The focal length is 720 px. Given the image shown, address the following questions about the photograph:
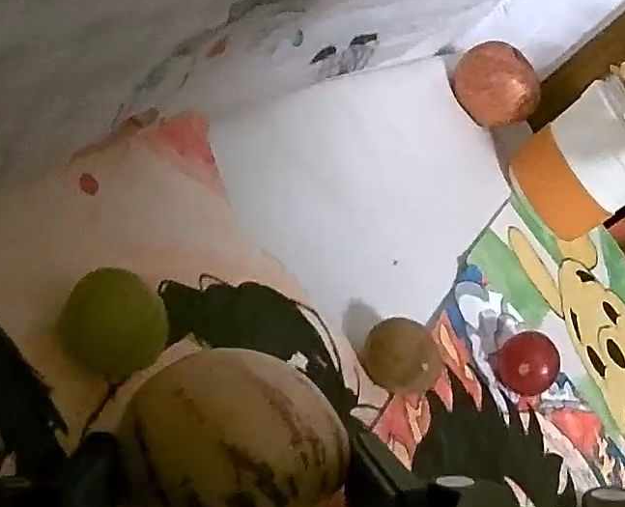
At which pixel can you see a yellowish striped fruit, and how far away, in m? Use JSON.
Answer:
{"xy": [236, 450], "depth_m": 0.127}

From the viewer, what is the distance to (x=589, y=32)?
517mm

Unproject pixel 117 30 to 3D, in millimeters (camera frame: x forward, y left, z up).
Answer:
(113, 32, 38)

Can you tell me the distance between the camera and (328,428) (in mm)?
138

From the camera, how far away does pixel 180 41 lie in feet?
0.45

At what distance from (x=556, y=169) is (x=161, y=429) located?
1.300 feet

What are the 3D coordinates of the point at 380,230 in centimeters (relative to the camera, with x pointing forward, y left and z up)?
(32.0, -3.0, 1.0)

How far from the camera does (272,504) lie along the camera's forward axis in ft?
0.42

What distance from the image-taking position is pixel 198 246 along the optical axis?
22.7 centimetres

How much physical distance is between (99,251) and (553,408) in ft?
0.81

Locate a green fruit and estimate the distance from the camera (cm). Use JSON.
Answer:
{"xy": [115, 329], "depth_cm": 16.8}

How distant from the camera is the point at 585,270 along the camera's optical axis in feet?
1.65

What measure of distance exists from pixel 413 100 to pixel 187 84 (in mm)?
289

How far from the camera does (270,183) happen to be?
0.28 m

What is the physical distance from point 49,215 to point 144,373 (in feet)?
0.16

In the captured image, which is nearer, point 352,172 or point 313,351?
point 313,351

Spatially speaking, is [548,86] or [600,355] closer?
[600,355]

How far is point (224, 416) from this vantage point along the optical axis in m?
0.13

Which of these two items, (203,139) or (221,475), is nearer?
(221,475)
